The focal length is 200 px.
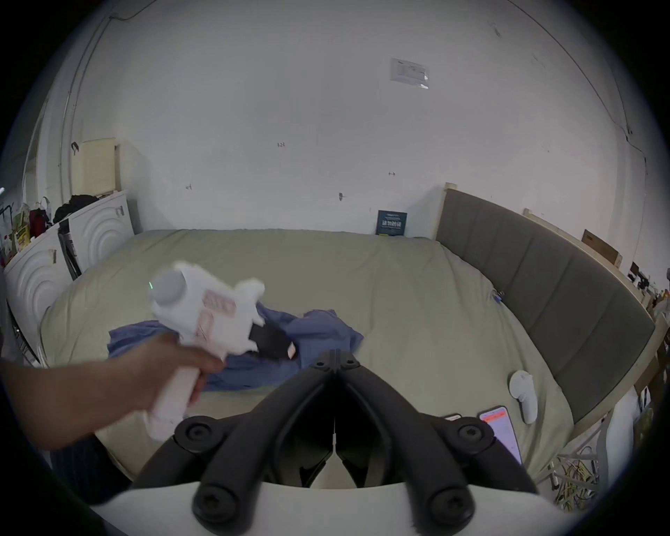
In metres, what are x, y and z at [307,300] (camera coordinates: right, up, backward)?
(-0.075, -0.087, -0.528)

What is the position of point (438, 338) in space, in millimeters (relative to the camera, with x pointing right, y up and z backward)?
(248, -168, -418)

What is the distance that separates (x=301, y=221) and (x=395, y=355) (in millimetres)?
916

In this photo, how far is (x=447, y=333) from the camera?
42.7 cm

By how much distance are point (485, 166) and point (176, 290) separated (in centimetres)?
148.7

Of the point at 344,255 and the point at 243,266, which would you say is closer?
the point at 243,266

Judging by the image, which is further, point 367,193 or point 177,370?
point 367,193

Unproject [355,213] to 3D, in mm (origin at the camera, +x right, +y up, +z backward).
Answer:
(113, 311, -1095)

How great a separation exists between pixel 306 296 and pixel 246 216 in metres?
0.807

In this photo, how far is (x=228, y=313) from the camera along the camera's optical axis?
0.208 metres

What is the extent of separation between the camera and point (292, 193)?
1.035 m

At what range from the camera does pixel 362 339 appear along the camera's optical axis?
1.378ft

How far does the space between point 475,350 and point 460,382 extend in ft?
0.358

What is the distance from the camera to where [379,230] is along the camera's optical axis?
3.745 ft

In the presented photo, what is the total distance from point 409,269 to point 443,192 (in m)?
0.650

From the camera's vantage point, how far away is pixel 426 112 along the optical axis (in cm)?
79.3

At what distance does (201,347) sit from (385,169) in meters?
1.098

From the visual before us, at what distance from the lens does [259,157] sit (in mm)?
932

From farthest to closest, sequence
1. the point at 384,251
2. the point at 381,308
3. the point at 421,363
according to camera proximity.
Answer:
the point at 384,251
the point at 381,308
the point at 421,363

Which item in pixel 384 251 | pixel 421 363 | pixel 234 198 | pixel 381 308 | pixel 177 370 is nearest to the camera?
pixel 177 370

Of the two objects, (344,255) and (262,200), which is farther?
(262,200)

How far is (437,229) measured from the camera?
3.350ft

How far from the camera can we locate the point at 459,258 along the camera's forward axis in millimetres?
764
